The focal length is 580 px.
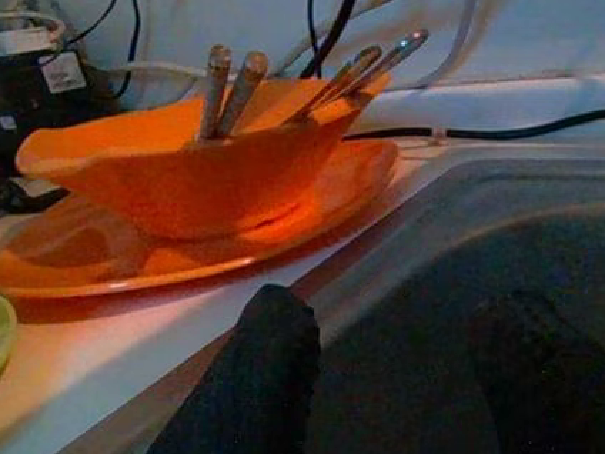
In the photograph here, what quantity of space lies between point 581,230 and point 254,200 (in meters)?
0.154

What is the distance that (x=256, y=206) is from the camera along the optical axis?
0.919 feet

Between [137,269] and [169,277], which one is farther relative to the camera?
[137,269]

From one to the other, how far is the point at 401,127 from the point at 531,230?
0.582 feet

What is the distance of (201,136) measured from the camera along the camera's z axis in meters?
0.234

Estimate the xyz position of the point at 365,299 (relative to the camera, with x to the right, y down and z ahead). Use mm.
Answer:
(25, 28, 220)

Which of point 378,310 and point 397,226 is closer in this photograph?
point 378,310

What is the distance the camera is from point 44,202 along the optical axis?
0.451 metres

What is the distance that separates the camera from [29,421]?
18.6cm

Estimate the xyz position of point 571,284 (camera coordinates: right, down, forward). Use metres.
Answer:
(0.128, 0.027, 0.257)

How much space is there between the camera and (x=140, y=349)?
0.218m

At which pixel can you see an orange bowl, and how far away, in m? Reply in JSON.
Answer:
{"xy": [181, 166], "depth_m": 0.241}

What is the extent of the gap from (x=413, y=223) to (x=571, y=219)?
0.074 metres

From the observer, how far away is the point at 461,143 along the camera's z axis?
1.230 ft

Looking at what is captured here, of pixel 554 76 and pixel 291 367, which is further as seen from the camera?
pixel 554 76

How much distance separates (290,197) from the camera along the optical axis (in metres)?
0.293

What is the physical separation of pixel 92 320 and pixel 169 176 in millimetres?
69

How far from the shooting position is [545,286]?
25.8 cm

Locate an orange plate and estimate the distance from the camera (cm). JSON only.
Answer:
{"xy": [89, 250], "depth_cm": 31.4}
